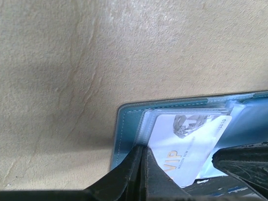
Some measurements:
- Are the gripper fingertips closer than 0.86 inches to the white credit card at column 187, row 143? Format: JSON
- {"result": false}
